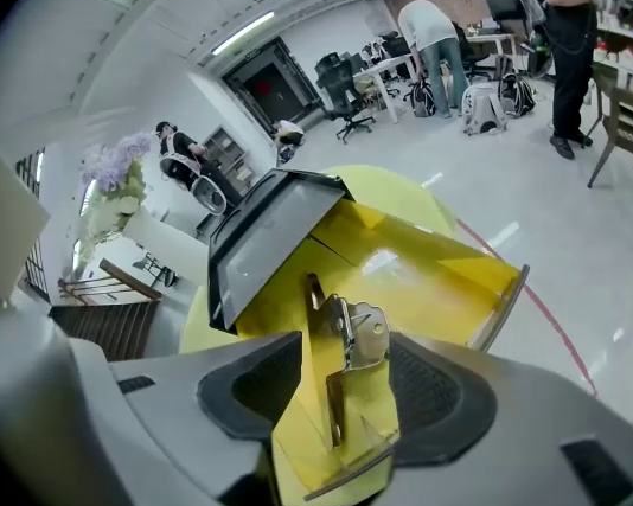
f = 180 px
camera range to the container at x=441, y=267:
139 millimeters
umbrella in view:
false
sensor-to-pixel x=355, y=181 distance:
297 millimeters
